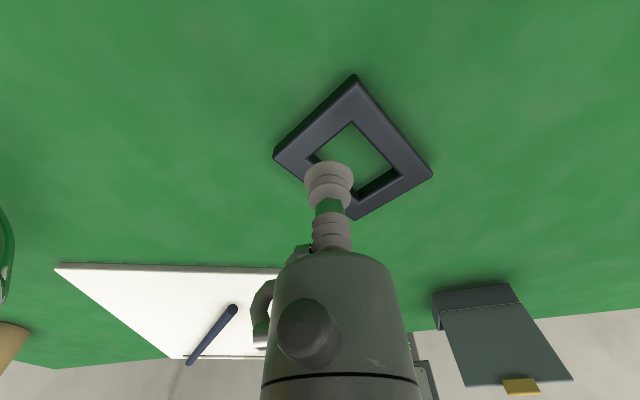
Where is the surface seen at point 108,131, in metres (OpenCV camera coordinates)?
(-0.155, -0.050, 0.181)

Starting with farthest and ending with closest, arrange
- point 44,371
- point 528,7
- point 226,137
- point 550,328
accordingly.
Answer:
point 550,328
point 44,371
point 226,137
point 528,7

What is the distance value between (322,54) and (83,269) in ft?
1.194

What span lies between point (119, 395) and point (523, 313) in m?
3.629

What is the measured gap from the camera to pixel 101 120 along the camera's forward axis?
17.5 centimetres

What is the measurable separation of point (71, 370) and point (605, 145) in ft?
11.399

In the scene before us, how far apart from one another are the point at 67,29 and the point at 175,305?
0.348 metres

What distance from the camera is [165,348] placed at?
0.517 m

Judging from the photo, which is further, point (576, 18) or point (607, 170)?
point (607, 170)

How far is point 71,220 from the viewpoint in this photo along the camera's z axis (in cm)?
25.0

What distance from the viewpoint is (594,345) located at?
2.197m

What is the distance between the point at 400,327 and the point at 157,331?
1.747ft

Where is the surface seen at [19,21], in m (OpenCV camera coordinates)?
(-0.164, -0.097, 0.135)

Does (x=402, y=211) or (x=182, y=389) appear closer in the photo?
(x=402, y=211)

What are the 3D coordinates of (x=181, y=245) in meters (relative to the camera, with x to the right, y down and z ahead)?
(-0.157, 0.052, 0.281)

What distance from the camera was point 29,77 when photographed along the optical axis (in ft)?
0.509

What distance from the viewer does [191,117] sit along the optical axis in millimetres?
174

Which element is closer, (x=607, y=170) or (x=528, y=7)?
(x=528, y=7)

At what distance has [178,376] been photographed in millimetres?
3114

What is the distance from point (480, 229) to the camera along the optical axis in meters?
0.265

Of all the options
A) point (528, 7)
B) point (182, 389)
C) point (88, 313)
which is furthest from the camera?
point (182, 389)

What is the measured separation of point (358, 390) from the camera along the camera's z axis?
49 mm

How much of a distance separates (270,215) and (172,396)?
3.980 m
